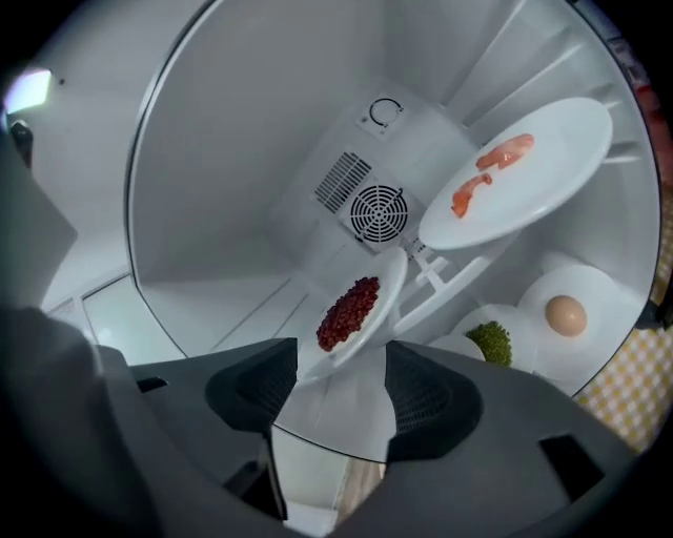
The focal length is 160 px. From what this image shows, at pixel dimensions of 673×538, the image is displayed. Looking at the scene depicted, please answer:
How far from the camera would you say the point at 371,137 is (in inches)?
7.36

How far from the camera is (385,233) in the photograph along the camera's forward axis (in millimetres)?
222

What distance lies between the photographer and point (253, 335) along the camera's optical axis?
0.160m

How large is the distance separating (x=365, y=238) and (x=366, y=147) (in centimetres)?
13.3

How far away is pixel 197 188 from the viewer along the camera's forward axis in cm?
10.3

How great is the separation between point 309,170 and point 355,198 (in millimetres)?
84

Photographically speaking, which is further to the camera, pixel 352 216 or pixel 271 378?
pixel 352 216

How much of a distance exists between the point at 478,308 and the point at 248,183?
0.377 meters

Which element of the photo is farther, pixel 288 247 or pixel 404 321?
pixel 288 247

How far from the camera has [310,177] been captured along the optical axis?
8.84 inches

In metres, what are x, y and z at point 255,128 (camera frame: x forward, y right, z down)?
(0.106, -0.074, -0.123)

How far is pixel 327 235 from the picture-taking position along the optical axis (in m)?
0.252

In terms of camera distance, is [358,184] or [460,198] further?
[358,184]

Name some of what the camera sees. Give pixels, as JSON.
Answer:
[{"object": "shrimp plate", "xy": [515, 173]}, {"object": "egg plate", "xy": [568, 316]}]

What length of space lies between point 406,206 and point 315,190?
136 mm

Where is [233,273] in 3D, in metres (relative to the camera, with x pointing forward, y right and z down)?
(0.194, -0.142, 0.011)

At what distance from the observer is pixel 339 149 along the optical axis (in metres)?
0.202

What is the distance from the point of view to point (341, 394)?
0.167 metres
